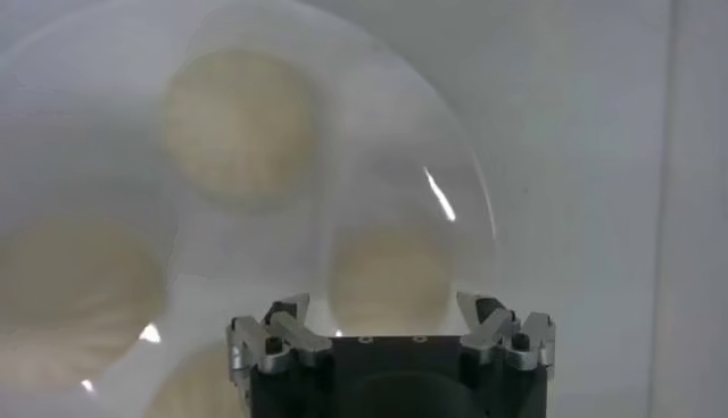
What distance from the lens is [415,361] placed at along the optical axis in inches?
5.88

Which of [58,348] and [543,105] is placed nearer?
[58,348]

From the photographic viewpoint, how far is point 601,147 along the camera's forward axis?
30.8 cm

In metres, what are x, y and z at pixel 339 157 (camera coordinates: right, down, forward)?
(-0.017, -0.037, 0.238)

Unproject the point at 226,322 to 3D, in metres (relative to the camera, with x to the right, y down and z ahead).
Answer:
(-0.083, 0.063, 0.222)

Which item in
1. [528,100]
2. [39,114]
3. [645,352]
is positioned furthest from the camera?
[645,352]

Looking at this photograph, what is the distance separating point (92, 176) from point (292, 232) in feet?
0.362

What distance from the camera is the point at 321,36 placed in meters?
0.222

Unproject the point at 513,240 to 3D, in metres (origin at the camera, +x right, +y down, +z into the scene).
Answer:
(0.111, 0.018, 0.284)

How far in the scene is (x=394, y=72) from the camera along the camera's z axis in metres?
0.235

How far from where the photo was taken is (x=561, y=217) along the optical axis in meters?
0.297

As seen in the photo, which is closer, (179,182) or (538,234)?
(179,182)

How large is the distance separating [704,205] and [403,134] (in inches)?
11.42

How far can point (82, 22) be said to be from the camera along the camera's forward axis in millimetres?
188

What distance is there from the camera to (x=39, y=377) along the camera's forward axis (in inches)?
7.59

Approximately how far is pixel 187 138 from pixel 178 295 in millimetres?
90

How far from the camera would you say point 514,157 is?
0.282 metres

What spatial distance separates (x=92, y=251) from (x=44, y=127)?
0.219ft

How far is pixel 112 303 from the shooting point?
202mm

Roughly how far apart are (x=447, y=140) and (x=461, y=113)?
0.101ft

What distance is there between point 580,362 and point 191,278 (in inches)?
12.02

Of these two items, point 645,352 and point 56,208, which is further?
point 645,352

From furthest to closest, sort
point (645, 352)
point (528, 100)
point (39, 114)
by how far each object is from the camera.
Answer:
point (645, 352) > point (528, 100) > point (39, 114)
